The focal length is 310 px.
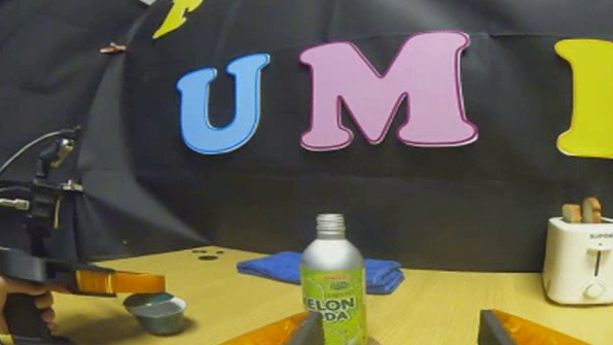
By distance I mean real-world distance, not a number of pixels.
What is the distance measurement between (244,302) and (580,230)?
1.838ft

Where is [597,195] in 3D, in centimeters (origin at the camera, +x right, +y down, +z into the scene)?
(54.5, 2.8, 39.8)

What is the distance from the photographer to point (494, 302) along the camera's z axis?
381 mm

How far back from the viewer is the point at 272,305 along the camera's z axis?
474mm

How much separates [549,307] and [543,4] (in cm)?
69.0

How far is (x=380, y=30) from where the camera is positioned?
1.991 feet

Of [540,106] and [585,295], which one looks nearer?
[585,295]

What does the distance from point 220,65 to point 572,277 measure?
1008mm

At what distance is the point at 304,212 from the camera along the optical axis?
736 millimetres

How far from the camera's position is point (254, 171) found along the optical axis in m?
0.797

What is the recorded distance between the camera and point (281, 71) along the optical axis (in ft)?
2.411

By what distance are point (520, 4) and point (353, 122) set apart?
489 mm

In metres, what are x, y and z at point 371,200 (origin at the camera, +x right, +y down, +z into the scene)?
(0.138, 0.067, 0.649)

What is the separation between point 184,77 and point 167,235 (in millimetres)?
555

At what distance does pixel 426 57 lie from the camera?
1.844 ft

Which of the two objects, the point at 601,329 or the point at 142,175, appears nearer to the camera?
the point at 601,329

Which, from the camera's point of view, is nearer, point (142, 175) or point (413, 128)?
point (413, 128)

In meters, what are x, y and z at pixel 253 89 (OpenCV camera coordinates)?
(-0.150, -0.244, 0.769)

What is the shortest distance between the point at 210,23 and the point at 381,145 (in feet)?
2.325

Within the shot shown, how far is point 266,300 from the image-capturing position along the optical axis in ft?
1.636

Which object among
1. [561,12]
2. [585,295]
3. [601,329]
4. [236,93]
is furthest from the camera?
[236,93]

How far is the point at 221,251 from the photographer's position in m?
0.891

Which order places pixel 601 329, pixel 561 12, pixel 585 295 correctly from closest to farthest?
pixel 601 329 < pixel 585 295 < pixel 561 12
